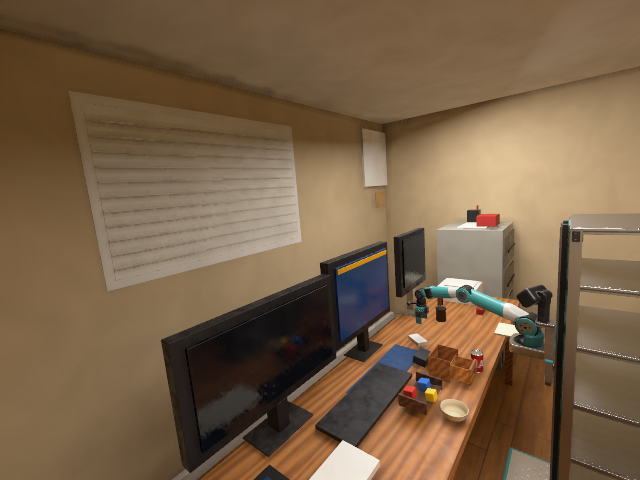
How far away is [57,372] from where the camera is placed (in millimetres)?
1543

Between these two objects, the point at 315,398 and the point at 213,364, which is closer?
the point at 213,364

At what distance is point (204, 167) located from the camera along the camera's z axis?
209.8cm

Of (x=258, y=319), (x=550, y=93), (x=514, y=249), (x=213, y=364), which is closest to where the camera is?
(x=213, y=364)

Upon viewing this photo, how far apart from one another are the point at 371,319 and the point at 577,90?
112.93 inches

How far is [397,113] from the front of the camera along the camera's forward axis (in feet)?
11.560

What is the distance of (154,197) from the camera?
6.124 feet

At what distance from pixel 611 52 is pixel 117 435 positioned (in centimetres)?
410.9

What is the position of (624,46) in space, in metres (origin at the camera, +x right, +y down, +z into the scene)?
(2.094, -1.330, 2.105)

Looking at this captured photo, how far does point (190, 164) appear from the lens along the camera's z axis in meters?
2.035

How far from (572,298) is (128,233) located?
2.203 meters

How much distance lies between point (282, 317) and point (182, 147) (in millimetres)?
1331

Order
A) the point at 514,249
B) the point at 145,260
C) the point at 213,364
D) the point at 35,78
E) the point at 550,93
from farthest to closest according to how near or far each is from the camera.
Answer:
1. the point at 514,249
2. the point at 550,93
3. the point at 145,260
4. the point at 35,78
5. the point at 213,364

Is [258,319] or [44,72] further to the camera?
[44,72]

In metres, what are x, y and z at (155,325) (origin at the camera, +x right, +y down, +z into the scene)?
(-1.023, 0.532, 1.904)

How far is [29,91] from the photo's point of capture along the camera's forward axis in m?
1.427

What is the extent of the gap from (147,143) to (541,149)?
3.471 metres

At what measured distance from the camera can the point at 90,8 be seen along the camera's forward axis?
1.262 meters

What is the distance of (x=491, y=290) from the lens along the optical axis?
2.955m

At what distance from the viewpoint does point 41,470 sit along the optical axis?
1.509 m

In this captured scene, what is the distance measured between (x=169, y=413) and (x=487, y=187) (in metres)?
3.603

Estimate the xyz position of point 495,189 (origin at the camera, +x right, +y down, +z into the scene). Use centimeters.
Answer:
(192.3, -55.3, 335.6)

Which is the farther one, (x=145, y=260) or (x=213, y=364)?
(x=145, y=260)
